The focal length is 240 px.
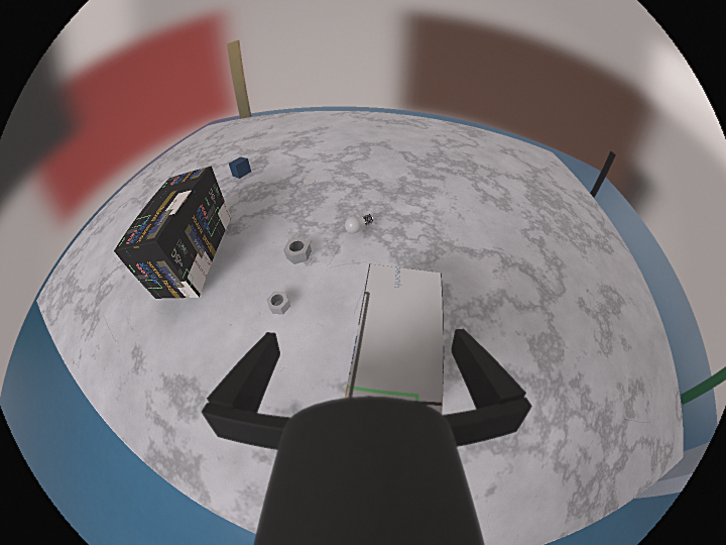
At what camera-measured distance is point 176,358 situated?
17.7cm

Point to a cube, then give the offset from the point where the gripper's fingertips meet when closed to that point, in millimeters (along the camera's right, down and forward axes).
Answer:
(240, 168), offset (-228, -231, 253)

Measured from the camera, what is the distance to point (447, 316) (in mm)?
214

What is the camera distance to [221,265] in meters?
0.252

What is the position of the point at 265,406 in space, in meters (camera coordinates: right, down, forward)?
(-0.078, 0.107, 0.161)

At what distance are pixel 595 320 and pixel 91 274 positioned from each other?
31.97 inches

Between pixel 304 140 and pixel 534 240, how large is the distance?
513 mm

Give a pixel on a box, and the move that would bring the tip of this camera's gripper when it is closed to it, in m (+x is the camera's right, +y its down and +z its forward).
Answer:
(399, 337), offset (0.019, -0.003, 0.003)

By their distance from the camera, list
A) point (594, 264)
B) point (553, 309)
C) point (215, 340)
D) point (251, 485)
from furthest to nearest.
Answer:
point (594, 264) → point (553, 309) → point (215, 340) → point (251, 485)

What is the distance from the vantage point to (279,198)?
1.103ft

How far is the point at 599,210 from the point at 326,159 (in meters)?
0.657

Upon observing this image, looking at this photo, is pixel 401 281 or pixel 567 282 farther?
pixel 567 282

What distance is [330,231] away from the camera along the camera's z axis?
0.287m

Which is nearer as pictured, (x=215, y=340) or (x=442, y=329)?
(x=442, y=329)

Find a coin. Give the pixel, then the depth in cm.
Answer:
[309,181], 36.2 cm

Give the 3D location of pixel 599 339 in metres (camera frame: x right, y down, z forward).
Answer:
(0.288, 0.082, 0.183)

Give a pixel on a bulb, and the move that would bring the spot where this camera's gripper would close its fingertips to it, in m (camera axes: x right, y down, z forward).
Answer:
(358, 223), offset (-0.007, -0.094, 0.148)

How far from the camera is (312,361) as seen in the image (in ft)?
0.614

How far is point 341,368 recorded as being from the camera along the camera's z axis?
18.4 centimetres

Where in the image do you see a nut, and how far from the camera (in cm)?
(296,246), 26.4 cm

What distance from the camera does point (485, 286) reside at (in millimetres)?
236

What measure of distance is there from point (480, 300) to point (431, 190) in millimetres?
202
